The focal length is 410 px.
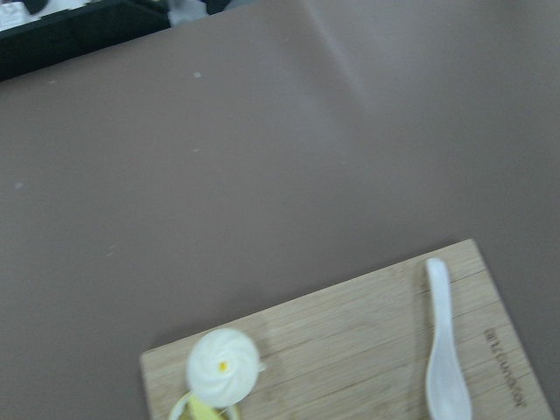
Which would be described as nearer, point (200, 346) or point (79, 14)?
point (200, 346)

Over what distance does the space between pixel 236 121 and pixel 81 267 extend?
202mm

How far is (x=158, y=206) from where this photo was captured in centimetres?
38.2

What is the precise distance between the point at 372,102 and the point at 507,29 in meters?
0.221

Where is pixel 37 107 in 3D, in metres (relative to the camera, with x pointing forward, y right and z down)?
(0.399, -0.239, -0.103)

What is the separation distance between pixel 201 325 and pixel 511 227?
0.326 metres

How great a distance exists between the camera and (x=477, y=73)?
0.478 m

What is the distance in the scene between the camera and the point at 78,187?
37.8 centimetres

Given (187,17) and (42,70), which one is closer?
(42,70)

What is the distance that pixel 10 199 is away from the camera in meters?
0.367

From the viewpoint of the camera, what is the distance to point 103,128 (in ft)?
1.312

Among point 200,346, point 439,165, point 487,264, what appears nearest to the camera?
point 200,346

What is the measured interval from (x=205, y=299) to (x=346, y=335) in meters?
0.127

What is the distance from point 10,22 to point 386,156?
0.393 meters

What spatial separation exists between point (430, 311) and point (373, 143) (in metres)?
0.180

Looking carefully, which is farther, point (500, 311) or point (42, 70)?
point (42, 70)

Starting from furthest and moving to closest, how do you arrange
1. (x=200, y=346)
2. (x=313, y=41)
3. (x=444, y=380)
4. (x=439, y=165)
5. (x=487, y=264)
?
(x=313, y=41) > (x=439, y=165) > (x=487, y=264) > (x=444, y=380) > (x=200, y=346)

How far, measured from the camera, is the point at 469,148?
445 mm

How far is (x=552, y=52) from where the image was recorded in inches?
19.84

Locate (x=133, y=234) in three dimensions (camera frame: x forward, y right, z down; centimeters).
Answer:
(37.1, -13.4, 2.0)

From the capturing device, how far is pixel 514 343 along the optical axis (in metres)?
0.369

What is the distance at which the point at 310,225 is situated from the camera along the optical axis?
0.395m

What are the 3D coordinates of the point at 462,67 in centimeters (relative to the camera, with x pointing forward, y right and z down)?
(47.9, 21.4, -17.0)
